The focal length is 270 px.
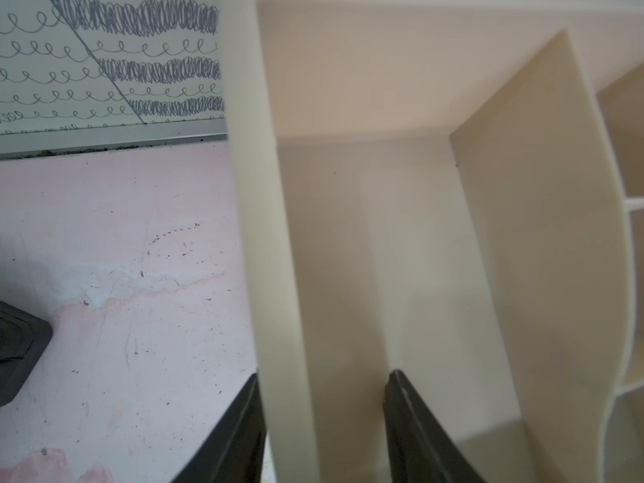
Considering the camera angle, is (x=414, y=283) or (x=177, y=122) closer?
(x=414, y=283)

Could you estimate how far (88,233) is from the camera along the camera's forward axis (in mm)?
297

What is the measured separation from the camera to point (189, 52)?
0.852 feet

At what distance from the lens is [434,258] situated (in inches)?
4.42

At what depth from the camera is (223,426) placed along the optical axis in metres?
0.071

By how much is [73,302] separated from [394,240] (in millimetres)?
339

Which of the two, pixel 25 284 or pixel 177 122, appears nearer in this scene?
pixel 25 284

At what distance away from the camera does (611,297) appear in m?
0.073

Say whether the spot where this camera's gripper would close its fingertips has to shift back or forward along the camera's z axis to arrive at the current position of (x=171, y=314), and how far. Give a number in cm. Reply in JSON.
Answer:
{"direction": "forward", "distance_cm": 20.3}

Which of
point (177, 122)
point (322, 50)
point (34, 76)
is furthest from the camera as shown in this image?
point (177, 122)

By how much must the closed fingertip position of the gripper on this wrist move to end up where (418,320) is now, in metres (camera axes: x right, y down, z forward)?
(0.037, -0.019, 0.011)

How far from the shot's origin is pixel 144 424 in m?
0.278

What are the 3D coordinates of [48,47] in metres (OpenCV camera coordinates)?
(-0.233, -0.155, 0.231)

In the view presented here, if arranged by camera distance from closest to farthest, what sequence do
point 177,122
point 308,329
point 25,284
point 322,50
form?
point 322,50, point 308,329, point 25,284, point 177,122

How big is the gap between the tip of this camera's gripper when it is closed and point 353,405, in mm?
12

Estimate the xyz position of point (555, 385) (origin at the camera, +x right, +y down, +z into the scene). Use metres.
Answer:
(0.079, 0.046, 0.092)

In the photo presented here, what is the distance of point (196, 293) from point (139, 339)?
6.9 centimetres

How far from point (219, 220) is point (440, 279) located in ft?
0.903

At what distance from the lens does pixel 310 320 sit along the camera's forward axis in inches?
3.93

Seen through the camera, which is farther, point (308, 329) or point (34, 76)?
point (34, 76)

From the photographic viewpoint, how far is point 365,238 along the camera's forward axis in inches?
4.25

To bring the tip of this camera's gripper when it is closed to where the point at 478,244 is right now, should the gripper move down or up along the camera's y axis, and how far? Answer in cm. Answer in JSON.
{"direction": "up", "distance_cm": 4.7}

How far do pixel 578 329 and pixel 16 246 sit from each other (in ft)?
1.450

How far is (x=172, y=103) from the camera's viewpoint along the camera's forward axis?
32.0 cm

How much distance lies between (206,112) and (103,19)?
132 millimetres

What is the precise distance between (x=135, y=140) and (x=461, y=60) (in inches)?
14.79

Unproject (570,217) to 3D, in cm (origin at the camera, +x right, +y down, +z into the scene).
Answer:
(7.6, -0.7, 8.1)
